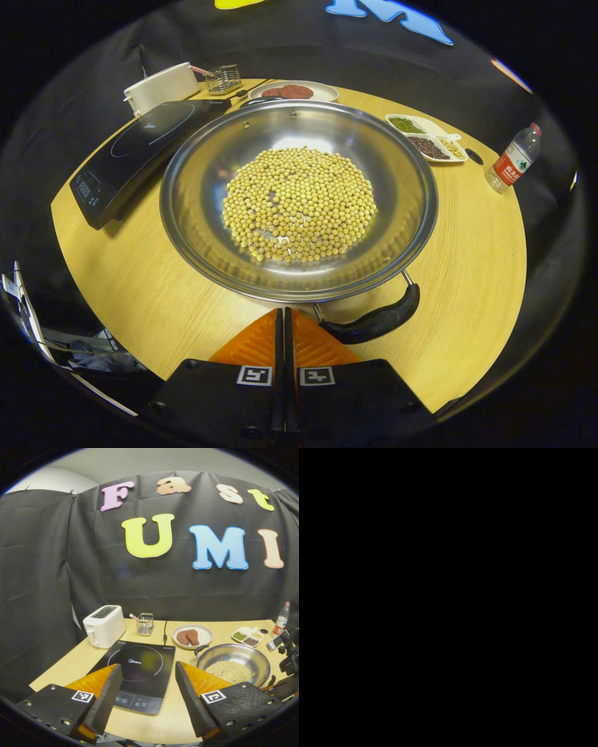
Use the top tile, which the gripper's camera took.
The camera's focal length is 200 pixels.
range to the black induction cooktop @ (x=134, y=149): 22.7 centimeters
the point at (x=281, y=315) range from camera: 12.3 centimeters
the black induction cooktop @ (x=134, y=149) → the shiny steel pot @ (x=414, y=186) length: 40.8 centimeters
range the point at (x=281, y=315) to the point at (x=330, y=348): 4.7 centimeters
measured depth of the point at (x=205, y=160): 19.9 centimeters
dist the point at (x=206, y=120) to the point at (x=123, y=248): 26.9 centimeters
